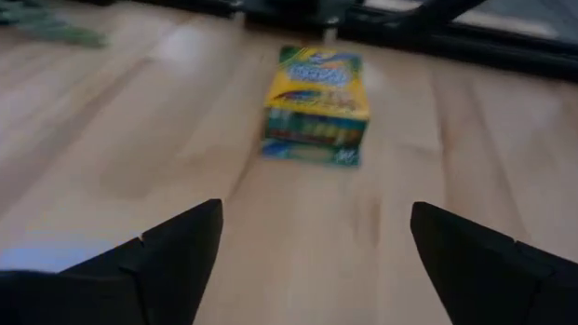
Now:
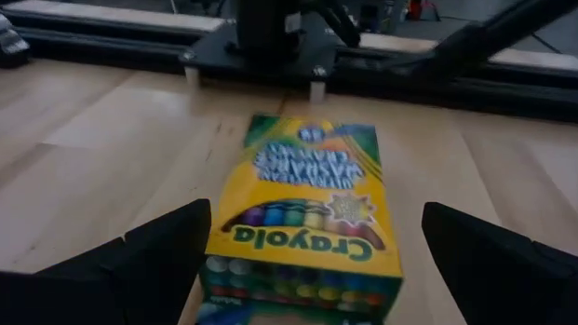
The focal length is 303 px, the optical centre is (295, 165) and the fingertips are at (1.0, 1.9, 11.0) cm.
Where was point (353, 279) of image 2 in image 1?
[344, 123]
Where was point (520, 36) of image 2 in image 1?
[477, 3]
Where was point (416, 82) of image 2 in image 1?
[402, 34]
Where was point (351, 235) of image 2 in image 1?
[343, 104]
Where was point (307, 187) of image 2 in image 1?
[319, 84]
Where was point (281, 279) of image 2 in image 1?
[307, 123]
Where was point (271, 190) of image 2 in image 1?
[298, 84]
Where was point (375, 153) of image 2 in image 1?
[358, 69]
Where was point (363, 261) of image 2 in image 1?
[349, 113]
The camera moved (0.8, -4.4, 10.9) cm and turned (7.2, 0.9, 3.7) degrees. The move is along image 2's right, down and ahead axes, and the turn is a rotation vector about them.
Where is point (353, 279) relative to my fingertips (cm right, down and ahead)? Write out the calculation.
Same point in image 1: (344, 123)
Lens distortion: small
Corrected for the turn = (344, 123) rotated by (-7.2, -0.9, -3.7) degrees = (337, 158)
Disparity in y = 158 - 279 = -121 px
Pixels from centre = 158 - 165 = -7 px
Depth = (focal length * move down - pixels from centre * move ahead) / disparity = (303 * (-4.4) - (-7) * 10.9) / (-121) = (-1333.2 - (-76.3)) / (-121) = -1256.9 / (-121) = 10.4 cm
Right of the camera = (x - centre x) * depth / focal length = (353 - 295) * 10.4 / 303 = 2.0 cm
Down from the camera = (y - centre y) * depth / focal length = (279 - 165) * 10.4 / 303 = 3.9 cm
Offset = (right, down, depth) - fingertips = (2.0, 3.9, 10.4) - (1.0, 1.9, 11.0) = (1.0, 2.0, -0.6) cm
Between the fingers? maybe
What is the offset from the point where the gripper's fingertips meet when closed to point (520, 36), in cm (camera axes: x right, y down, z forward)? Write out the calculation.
Same point in image 1: (477, 3)
Lens distortion: small
Corrected for the turn = (477, 3) rotated by (-7.2, -0.9, -3.7) degrees = (451, 40)
Disparity in x = 451 - 520 = -69 px
Pixels from centre = 451 - 295 = 156 px
Depth = (focal length * move right - pixels from centre * move ahead) / disparity = (303 * 0.8 - 156 * 10.9) / (-69) = (242.4 - 1700.4) / (-69) = -1458 / (-69) = 21.1 cm
Right of the camera ≈ 15.9 cm
Down from the camera ≈ -9.2 cm
Offset = (right, down, depth) - fingertips = (15.9, -9.2, 21.1) - (1.0, 1.9, 11.0) = (14.9, -11.1, 10.1) cm
Between the fingers? no
